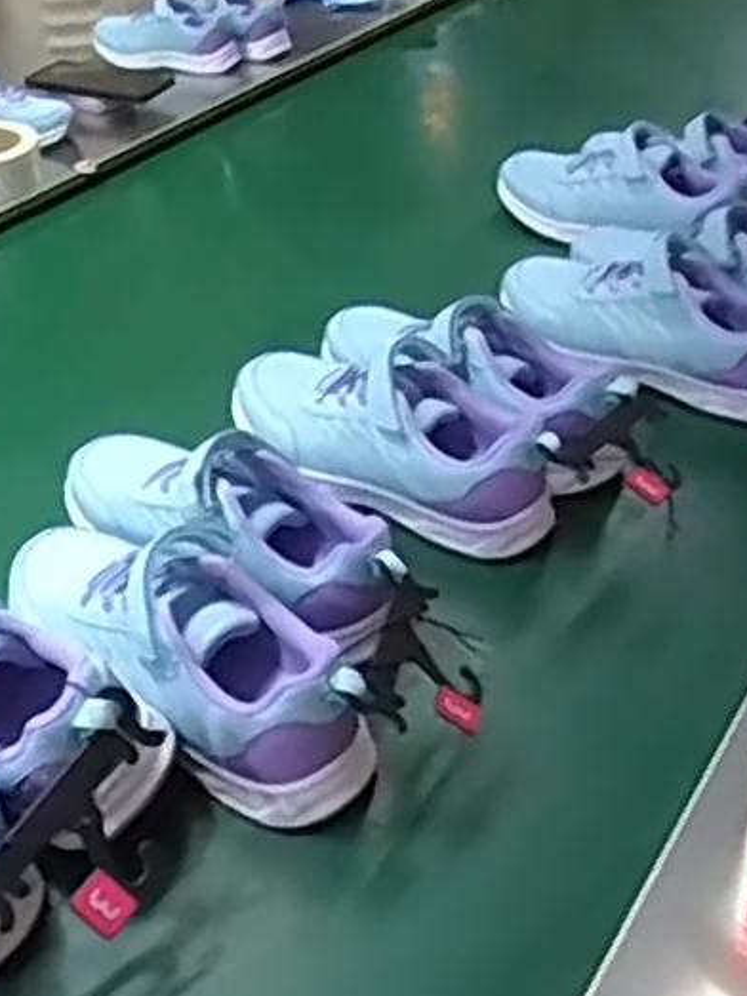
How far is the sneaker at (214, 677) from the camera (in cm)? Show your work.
Edge pixels: (58, 526), (352, 804)
Actual size parallel to the image plane ≈ 21.2 cm
Size in pixels = √((352 - 58)² + (804 - 526)²) = 405 px
Focal length ≈ 1200 px
Depth = focal length × actual size / size in pixels = 1200 × 21.2 / 405 = 62.8 cm
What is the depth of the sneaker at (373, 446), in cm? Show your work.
Edge pixels: (265, 352), (545, 537)
Actual size parallel to the image plane ≈ 21.8 cm
Size in pixels = √((545 - 265)² + (537 - 352)²) = 336 px
Depth = focal length × actual size / size in pixels = 1200 × 21.8 / 336 = 77.9 cm
